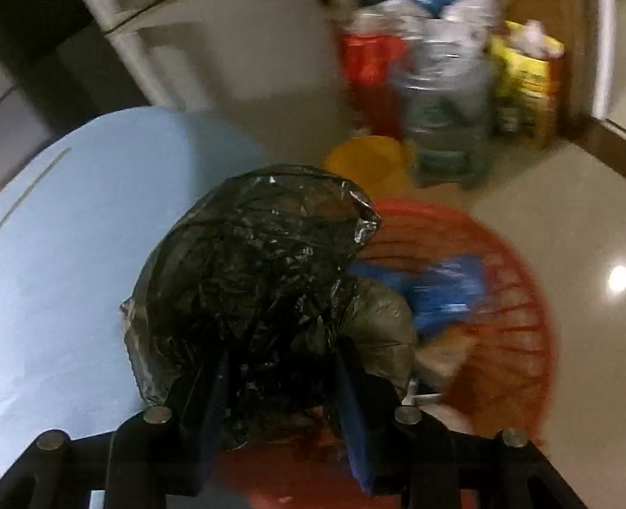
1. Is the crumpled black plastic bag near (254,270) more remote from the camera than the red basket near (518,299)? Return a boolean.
false
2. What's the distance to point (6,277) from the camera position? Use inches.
approx. 13.4 inches
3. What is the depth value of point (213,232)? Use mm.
approx. 120 millimeters
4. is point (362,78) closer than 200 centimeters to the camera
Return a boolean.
true
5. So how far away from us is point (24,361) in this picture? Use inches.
approx. 9.4 inches
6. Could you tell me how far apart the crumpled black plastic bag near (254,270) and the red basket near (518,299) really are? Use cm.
approx. 19.1 centimeters
